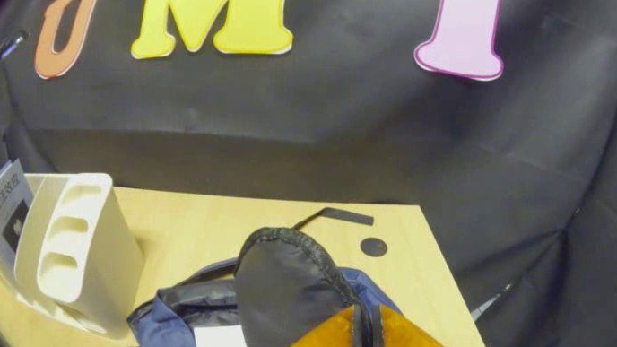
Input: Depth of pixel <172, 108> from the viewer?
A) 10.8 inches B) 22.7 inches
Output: B
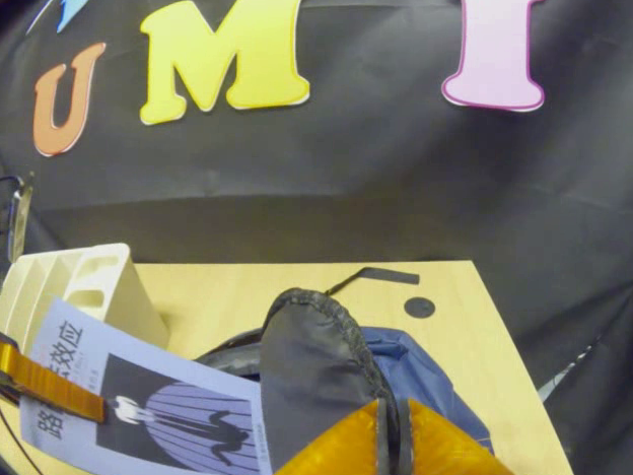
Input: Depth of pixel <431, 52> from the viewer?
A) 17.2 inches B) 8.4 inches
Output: A
